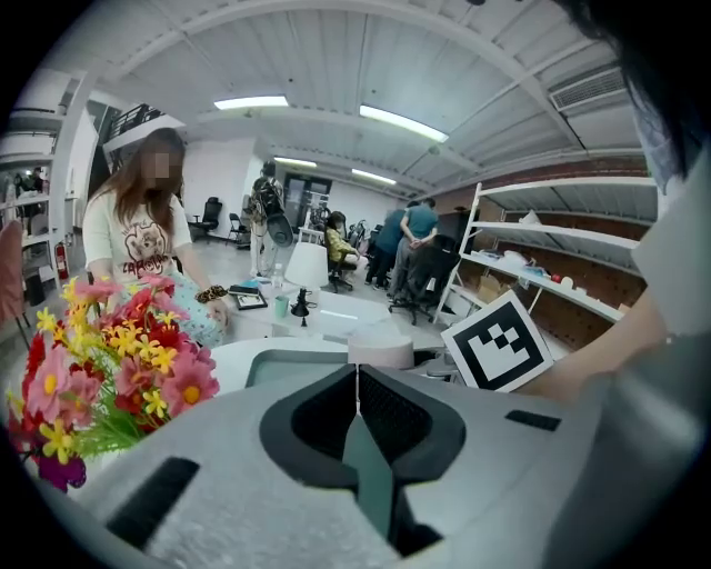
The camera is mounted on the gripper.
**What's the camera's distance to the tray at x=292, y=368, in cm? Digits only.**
26.4

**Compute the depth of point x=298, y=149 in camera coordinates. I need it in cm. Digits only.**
388.6

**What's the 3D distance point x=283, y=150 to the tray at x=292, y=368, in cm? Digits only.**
569.8

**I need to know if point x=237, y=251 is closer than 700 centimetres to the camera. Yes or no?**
yes

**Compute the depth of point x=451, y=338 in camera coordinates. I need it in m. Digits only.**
0.120

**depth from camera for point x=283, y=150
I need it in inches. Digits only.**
151.7

